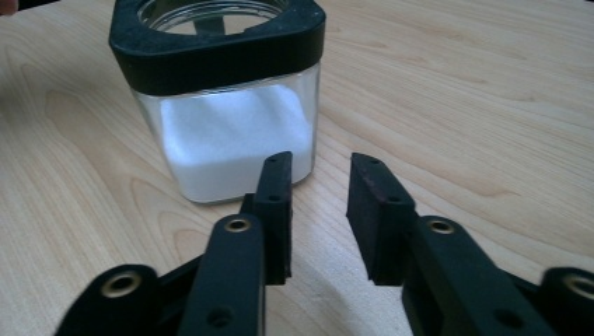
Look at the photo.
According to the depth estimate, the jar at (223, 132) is 12.8 cm from the camera.
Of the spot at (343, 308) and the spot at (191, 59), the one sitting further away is the spot at (343, 308).
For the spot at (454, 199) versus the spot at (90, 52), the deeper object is the spot at (90, 52).
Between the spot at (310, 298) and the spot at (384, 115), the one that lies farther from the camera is the spot at (384, 115).
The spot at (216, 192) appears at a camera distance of 14.2 cm.
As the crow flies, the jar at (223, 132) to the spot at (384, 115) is 11.4 cm.
